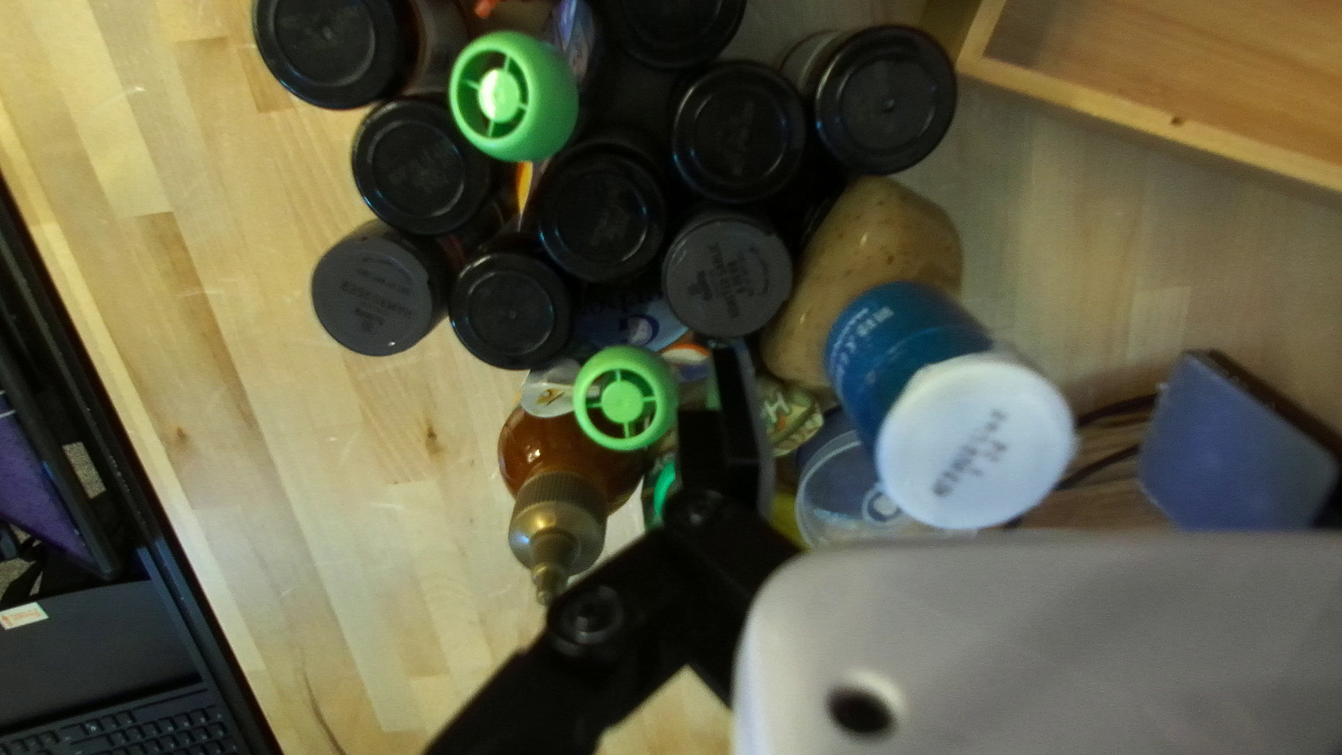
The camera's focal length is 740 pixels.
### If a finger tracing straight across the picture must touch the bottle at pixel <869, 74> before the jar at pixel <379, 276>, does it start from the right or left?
right

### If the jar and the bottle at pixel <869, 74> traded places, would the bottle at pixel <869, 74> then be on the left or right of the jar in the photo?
left

